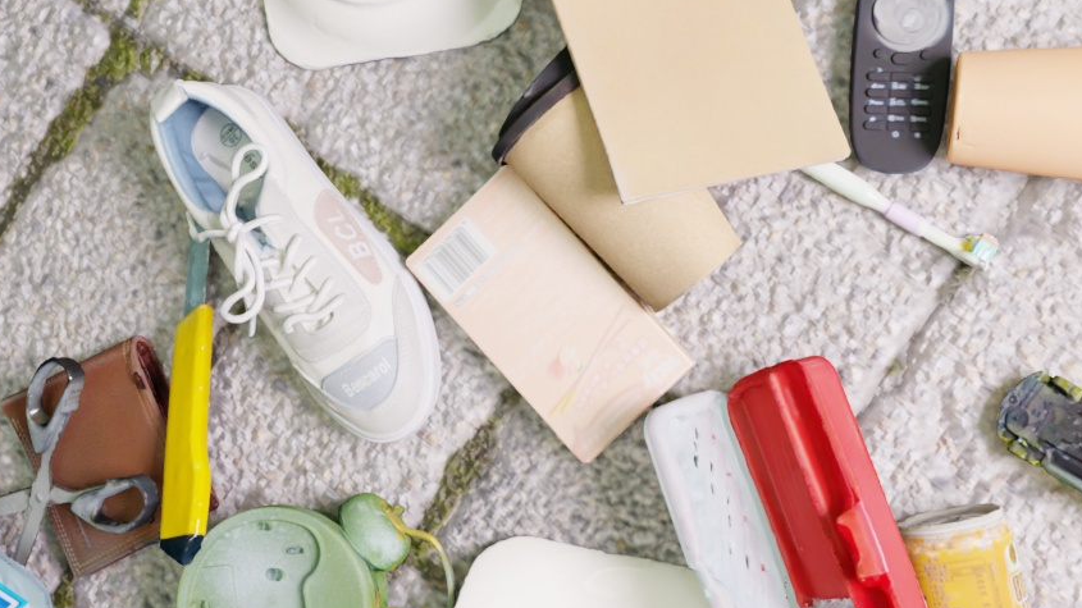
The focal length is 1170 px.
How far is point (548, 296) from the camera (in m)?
0.655
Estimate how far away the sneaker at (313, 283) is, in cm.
66.5
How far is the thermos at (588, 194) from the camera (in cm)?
63.7
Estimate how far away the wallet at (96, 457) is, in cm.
71.4
